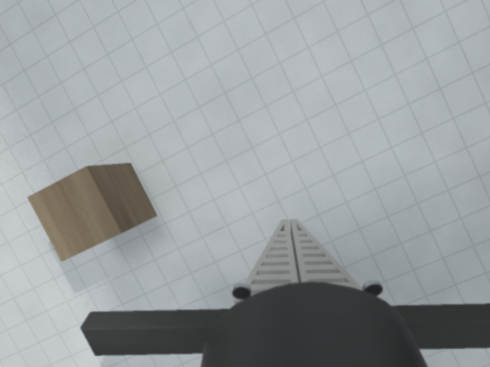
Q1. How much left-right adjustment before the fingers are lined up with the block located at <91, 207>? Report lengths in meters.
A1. Left: 0.083 meters.

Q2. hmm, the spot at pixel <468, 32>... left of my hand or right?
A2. Right.

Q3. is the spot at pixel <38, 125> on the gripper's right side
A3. No.

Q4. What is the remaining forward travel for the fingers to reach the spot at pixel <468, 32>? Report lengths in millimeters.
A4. 37 millimeters.

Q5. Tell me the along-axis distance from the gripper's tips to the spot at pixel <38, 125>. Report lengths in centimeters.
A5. 4.3 centimeters.

